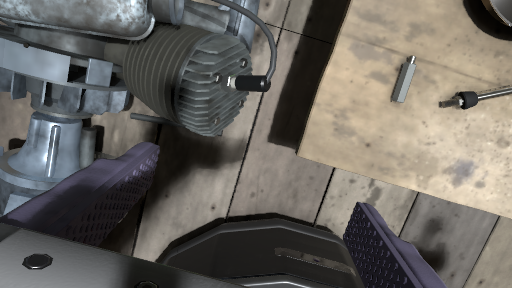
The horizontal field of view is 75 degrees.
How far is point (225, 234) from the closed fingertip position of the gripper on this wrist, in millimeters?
467

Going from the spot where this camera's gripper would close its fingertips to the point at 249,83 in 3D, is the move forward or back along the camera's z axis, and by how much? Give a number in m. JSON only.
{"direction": "forward", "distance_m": 0.207}

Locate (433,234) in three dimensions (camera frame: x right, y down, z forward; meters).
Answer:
(0.388, 0.198, 0.726)

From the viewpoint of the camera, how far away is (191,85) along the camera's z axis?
0.400 metres

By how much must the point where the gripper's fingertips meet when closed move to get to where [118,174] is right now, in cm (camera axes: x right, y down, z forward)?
(-5.3, -1.5, -5.3)

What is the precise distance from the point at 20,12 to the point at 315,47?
0.460 meters

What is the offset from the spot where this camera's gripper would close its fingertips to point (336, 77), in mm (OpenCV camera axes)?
(101, -110, 228)

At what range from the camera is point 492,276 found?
749mm

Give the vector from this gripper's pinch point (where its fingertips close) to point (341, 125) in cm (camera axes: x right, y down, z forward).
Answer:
(11.1, -5.1, 24.3)

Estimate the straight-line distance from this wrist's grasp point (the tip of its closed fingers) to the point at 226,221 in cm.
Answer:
56.5

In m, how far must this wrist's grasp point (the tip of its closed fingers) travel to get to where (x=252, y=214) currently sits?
0.552

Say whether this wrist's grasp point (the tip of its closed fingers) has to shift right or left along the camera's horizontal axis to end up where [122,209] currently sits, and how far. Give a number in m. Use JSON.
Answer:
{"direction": "left", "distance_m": 0.056}

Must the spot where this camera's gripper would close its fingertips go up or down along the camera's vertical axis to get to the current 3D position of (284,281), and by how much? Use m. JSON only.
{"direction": "down", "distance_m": 0.170}

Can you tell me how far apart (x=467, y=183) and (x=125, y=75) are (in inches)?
19.08

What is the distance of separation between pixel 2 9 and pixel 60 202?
15.27 inches

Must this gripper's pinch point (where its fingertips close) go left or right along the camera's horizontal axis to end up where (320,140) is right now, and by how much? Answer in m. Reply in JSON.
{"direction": "right", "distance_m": 0.085}

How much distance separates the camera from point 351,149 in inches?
17.09

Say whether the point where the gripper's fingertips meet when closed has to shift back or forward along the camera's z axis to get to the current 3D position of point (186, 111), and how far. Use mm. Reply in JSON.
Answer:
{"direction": "forward", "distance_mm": 238}

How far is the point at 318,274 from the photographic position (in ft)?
1.688

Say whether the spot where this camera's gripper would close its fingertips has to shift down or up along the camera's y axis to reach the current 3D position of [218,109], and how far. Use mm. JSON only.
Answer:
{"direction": "up", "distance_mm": 72}
